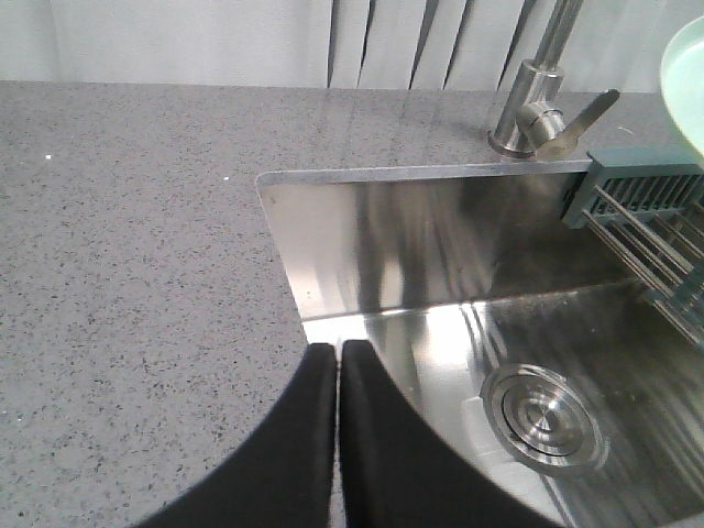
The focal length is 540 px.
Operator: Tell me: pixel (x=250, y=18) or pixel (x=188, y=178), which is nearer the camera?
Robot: pixel (x=188, y=178)
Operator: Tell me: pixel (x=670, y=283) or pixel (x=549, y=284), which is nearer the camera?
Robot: pixel (x=670, y=283)
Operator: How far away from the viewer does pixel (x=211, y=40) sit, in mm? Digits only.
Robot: 606
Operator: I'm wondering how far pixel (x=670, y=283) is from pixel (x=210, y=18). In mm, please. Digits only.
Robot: 558
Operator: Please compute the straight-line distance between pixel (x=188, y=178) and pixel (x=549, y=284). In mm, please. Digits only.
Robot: 492
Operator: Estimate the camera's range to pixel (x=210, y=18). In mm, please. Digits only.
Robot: 591
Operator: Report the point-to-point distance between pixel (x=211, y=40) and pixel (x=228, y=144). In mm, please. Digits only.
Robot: 151
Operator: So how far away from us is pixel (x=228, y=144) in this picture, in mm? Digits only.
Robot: 532
